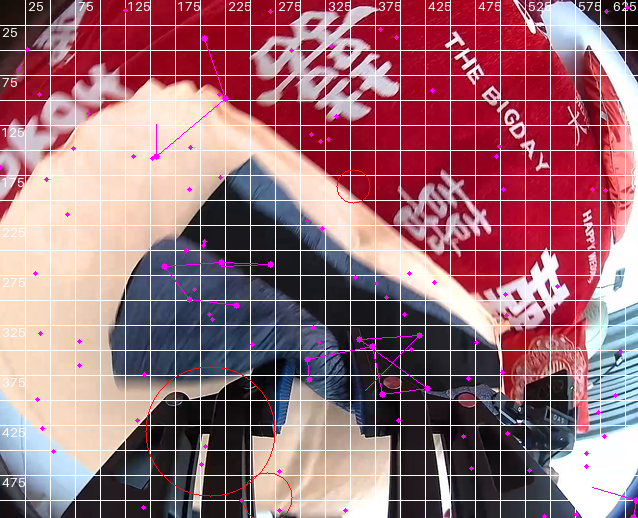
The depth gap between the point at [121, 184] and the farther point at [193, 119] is 7 centimetres.
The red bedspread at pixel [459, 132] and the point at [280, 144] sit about 29 centimetres from each other.
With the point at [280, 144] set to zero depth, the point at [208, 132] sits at -5 centimetres.
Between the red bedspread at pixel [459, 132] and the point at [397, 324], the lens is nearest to the red bedspread at pixel [459, 132].
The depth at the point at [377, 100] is 28 centimetres.
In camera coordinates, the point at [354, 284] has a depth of 37 centimetres.
